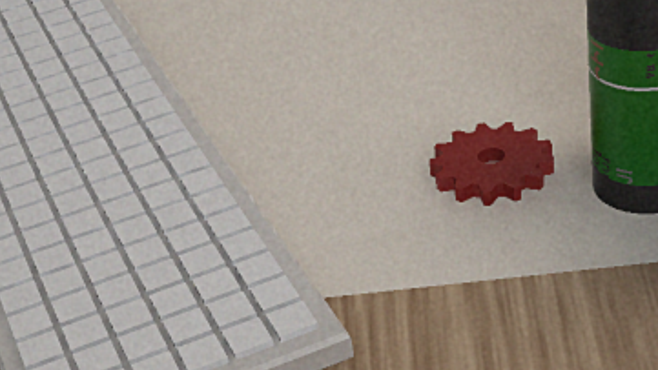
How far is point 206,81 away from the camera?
0.75 meters

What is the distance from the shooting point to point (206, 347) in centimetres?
54.1

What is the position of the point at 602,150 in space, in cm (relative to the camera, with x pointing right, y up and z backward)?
(11.6, 1.5, -59.5)

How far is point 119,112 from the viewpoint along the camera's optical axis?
0.70 meters

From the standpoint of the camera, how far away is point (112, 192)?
640mm

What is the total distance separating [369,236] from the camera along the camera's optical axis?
0.61m

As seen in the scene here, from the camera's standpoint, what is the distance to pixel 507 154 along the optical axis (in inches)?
25.12

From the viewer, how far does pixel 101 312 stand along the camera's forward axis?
22.55 inches

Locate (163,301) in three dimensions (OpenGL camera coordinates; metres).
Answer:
(-0.068, -0.048, -0.568)

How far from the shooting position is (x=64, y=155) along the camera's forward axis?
0.67 meters

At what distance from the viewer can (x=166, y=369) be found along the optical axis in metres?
0.53
